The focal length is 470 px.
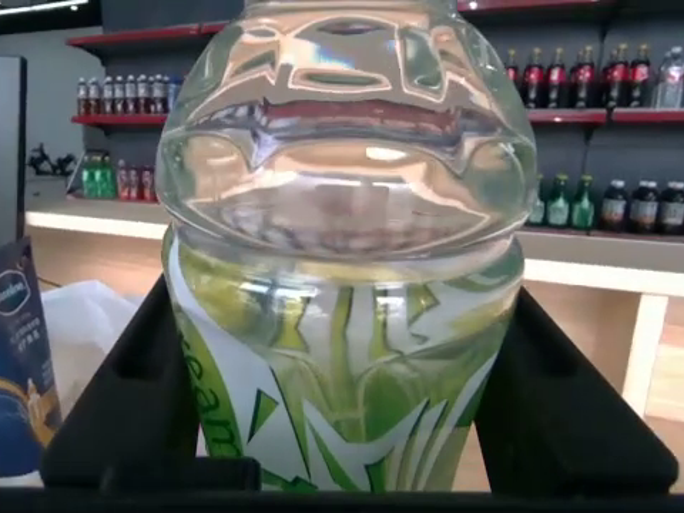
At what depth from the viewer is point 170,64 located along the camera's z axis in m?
1.805

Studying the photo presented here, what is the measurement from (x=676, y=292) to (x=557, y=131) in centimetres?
146.4

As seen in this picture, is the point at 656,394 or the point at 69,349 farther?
the point at 656,394

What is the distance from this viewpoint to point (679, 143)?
1.593m

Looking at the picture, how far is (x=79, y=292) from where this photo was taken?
0.400m

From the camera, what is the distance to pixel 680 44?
1508mm

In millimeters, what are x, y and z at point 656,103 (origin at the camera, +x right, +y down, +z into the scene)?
(948, -466, 1495)

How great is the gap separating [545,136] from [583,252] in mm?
1426

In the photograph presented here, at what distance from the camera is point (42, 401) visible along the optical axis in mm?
323

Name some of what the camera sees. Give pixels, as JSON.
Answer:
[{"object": "bottle", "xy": [341, 285]}]

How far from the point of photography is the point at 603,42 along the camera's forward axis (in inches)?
61.98

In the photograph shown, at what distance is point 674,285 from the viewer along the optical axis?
0.377 meters

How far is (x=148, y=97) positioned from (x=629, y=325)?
1.802 metres

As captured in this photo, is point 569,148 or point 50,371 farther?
point 569,148

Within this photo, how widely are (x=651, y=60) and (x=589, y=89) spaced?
0.202 meters

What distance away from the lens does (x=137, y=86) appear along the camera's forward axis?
69.06 inches

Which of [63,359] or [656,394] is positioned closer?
[63,359]

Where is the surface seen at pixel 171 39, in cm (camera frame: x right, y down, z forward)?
(-60.0, -76.9, 158.4)
